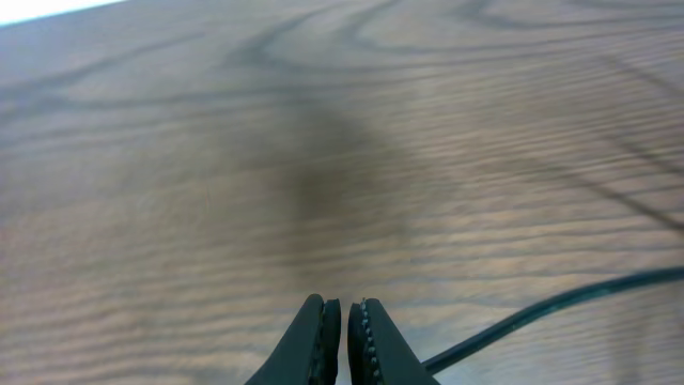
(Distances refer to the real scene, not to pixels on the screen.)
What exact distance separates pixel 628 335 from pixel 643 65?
21.2 cm

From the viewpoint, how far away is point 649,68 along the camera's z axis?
0.278 metres

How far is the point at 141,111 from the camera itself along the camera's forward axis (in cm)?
29.6

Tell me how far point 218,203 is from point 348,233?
103 millimetres

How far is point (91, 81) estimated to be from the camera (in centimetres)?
31.0

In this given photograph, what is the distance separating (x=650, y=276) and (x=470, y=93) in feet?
0.584

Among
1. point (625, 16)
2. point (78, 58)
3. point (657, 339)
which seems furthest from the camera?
point (78, 58)

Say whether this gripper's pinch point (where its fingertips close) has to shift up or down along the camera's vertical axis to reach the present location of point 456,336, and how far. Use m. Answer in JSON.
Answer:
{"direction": "down", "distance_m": 0.060}

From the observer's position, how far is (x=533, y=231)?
244mm

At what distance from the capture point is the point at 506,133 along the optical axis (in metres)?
0.268

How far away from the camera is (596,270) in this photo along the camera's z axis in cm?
23.3

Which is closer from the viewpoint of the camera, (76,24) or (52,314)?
(52,314)

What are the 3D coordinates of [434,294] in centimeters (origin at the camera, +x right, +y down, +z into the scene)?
(6.1, 6.9, 23.5)

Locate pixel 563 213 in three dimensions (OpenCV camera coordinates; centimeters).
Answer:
(15.7, 1.5, 24.6)

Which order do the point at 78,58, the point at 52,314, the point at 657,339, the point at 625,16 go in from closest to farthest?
the point at 657,339
the point at 52,314
the point at 625,16
the point at 78,58

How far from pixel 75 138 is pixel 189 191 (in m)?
0.120

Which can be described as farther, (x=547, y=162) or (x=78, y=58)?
(x=78, y=58)

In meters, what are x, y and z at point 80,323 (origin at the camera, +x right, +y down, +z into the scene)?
(-0.188, 0.093, 0.244)

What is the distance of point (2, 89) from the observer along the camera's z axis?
31.3cm

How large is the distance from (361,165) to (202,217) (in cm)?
12.8

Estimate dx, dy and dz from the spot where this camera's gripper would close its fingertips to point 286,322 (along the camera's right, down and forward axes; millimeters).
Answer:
(-38, 54, 141)

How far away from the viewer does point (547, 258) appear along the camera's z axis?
0.779 feet

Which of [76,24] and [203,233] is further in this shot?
[76,24]

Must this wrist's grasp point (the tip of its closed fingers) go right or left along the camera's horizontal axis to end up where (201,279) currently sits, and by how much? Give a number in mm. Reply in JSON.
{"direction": "left", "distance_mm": 102}

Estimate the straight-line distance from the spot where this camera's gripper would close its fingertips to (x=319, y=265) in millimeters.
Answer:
153

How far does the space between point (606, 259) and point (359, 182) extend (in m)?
0.178

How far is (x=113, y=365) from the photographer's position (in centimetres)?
23.4
